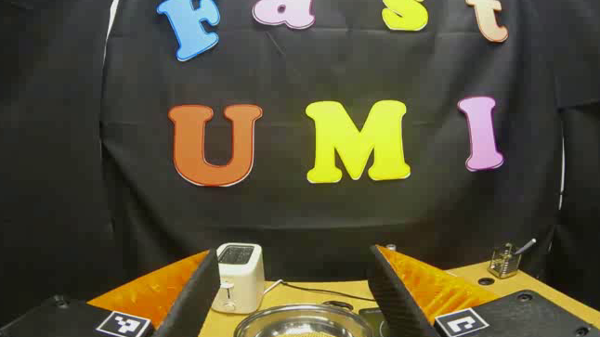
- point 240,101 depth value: 0.928 m
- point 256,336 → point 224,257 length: 0.246 m
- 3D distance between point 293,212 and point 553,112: 1.129 m
